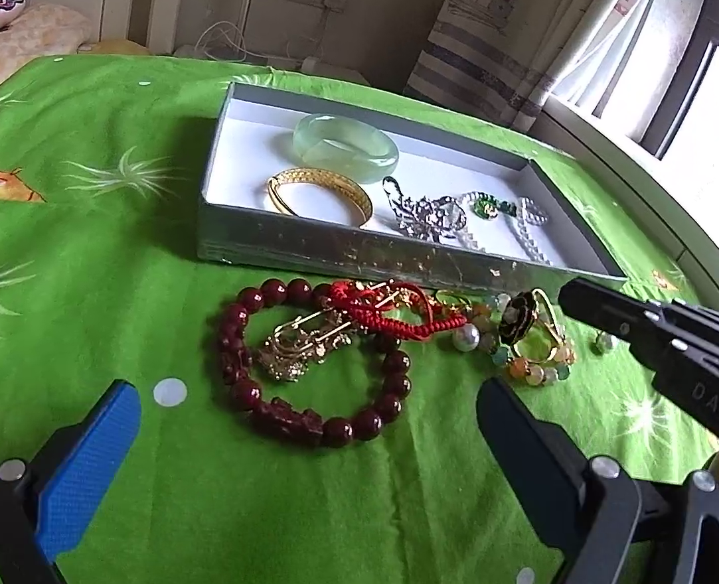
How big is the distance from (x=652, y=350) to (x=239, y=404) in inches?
6.30

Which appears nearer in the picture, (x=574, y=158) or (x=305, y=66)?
(x=574, y=158)

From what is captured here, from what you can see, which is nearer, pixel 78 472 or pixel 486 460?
pixel 78 472

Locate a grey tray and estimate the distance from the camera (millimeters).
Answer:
[378,257], 195 millimeters

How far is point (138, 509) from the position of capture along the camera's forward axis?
0.101 m

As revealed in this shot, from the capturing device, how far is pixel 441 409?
16.9cm

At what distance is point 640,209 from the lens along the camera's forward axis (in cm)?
51.3

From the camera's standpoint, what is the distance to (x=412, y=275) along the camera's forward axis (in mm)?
208

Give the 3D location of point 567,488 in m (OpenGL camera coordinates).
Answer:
(0.043, -0.040, -0.069)

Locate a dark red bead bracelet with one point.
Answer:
[311, 364]

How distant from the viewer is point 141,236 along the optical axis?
175 millimetres

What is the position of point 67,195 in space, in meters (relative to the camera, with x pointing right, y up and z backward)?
(-0.155, 0.051, -0.174)

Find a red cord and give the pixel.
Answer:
(384,314)

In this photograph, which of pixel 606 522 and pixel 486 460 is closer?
pixel 606 522

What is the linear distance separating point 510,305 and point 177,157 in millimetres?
214

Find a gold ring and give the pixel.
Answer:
(537,344)

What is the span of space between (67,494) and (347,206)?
212mm

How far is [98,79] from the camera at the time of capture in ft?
0.912

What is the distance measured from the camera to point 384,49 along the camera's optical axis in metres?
1.020

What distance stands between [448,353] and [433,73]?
2.680 ft

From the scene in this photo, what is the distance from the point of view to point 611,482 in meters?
0.065
